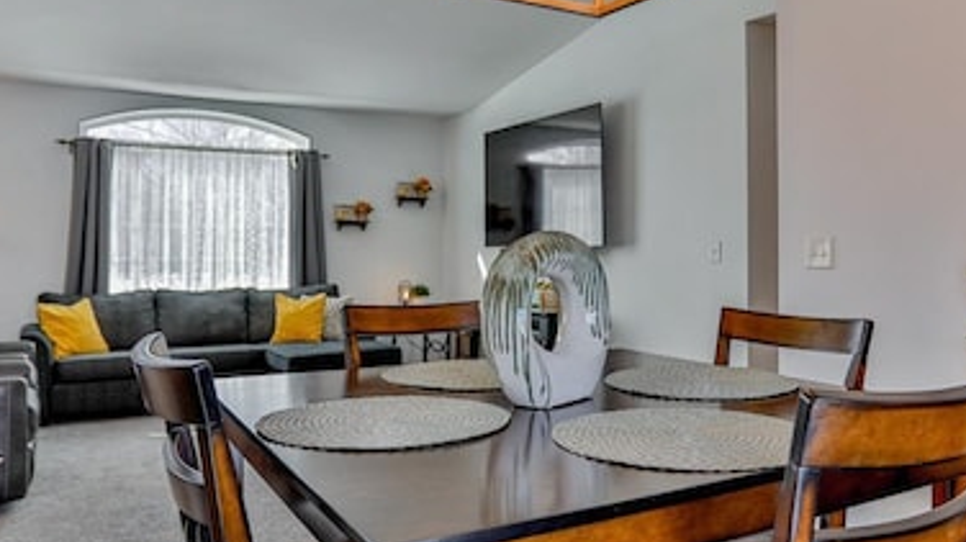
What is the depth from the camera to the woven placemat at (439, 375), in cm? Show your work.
Edges: (379, 376), (497, 376)
Real size across the line of sight ≈ 28.4 cm
Apparent size = 497 - 379 = 118 px
Focal length ≈ 840 px
Depth = focal length × real size / apparent size = 840 × 28.4 / 118 = 202.2 cm
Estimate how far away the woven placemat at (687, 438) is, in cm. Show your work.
Edges: (552, 434), (791, 443)
Real size across the line of sight ≈ 39.7 cm
Apparent size = √((791 - 552)² + (443 - 434)²) = 239 px
Depth = focal length × real size / apparent size = 840 × 39.7 / 239 = 139.5 cm
